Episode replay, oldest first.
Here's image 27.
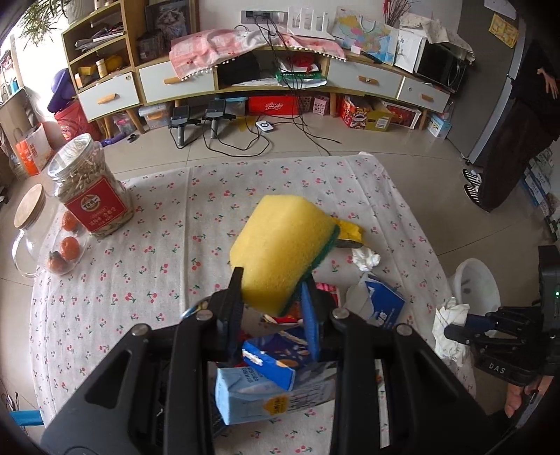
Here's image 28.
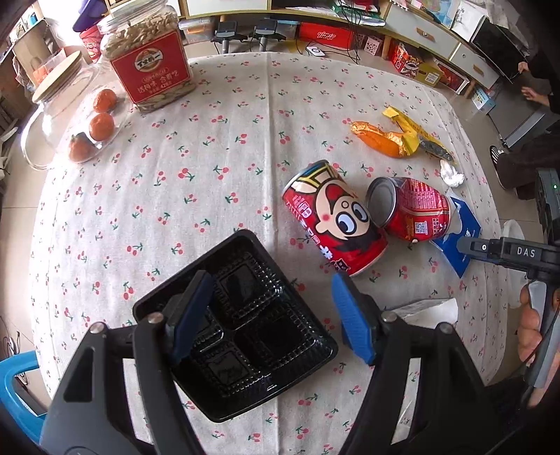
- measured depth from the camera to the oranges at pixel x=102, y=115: 0.187m
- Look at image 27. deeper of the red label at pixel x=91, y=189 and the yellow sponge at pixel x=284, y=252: the red label
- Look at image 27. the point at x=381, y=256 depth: 0.282m
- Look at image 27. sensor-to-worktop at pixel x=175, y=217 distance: 0.300m
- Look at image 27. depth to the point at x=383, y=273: 0.268m
